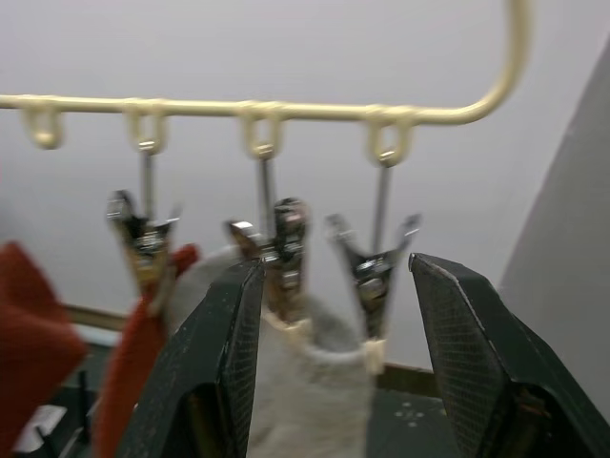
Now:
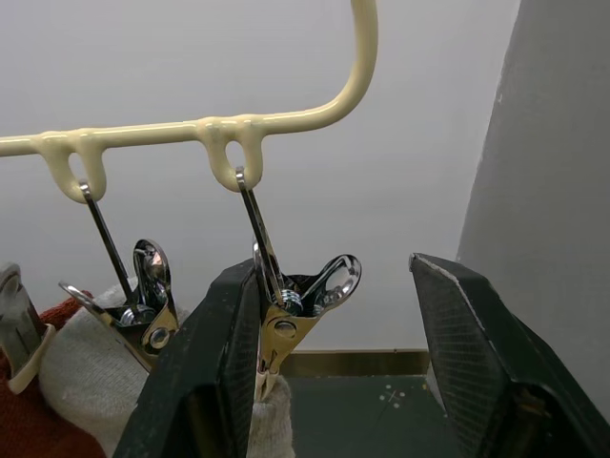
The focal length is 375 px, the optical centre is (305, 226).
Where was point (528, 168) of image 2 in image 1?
[590, 204]
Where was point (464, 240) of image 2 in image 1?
[509, 269]
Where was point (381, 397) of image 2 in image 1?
[398, 413]
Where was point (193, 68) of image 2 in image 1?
[271, 64]
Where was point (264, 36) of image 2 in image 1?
[343, 43]
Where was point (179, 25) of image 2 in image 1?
[266, 23]
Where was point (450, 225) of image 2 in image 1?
[497, 252]
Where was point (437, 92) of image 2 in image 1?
[505, 116]
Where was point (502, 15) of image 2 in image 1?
[586, 48]
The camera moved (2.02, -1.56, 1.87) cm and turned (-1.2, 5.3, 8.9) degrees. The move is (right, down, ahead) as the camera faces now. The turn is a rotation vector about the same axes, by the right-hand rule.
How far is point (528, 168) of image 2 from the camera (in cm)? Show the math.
In image 1: (590, 204)
Lens distortion: small
With the camera's turn undone = (590, 204) rotated by (1.2, -5.3, -8.9) degrees = (533, 159)
Disparity in y = 159 - 168 = -9 px, too small to triangulate
Depth ≈ 49.3 cm
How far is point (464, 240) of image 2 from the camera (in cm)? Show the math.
In image 1: (509, 269)
Lens distortion: small
With the camera's turn undone = (509, 269) rotated by (1.2, -5.3, -8.9) degrees = (469, 231)
Disparity in y = 231 - 240 = -9 px, too small to triangulate
Depth ≈ 66.7 cm
